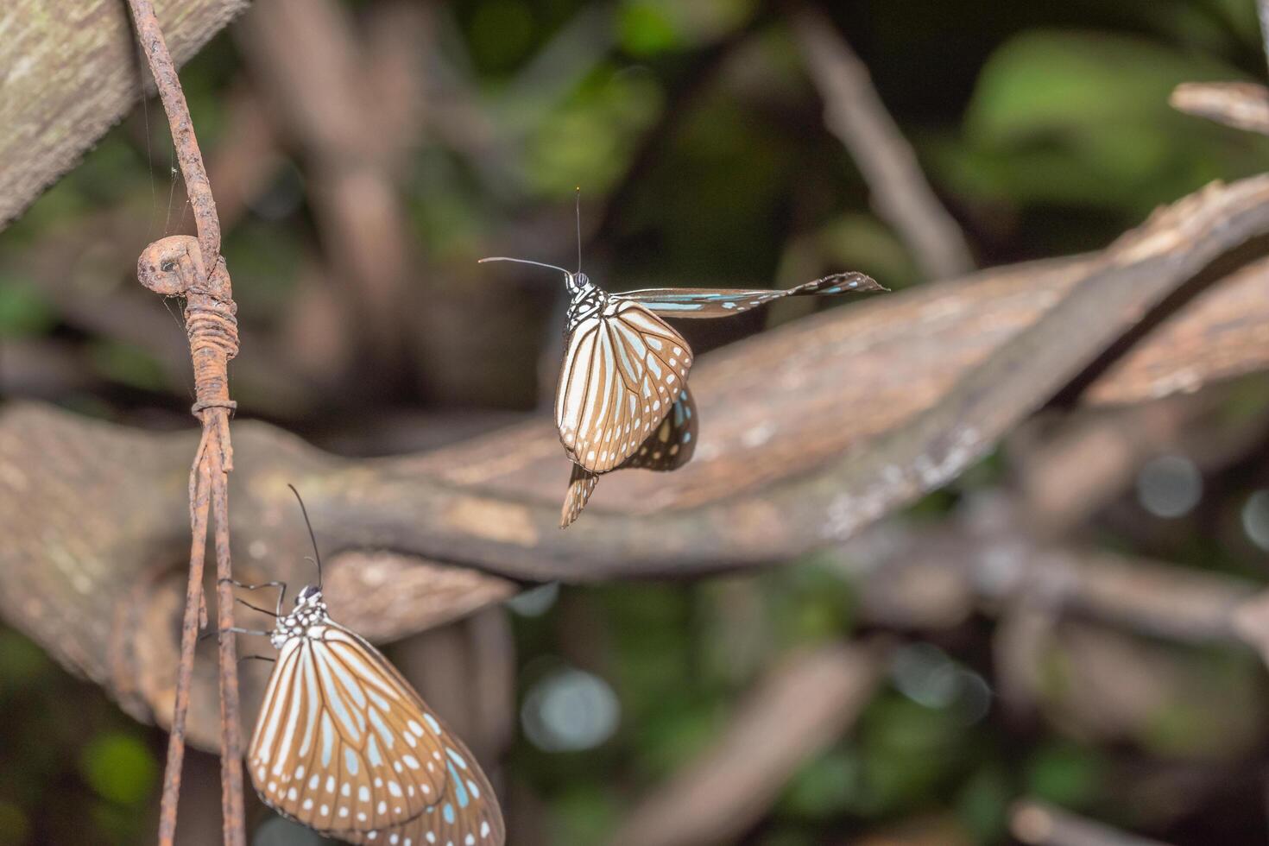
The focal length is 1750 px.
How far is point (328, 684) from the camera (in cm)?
30.1
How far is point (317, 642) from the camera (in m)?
0.303
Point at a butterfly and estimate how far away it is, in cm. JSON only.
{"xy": [641, 375], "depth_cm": 28.3}
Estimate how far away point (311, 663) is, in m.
0.302
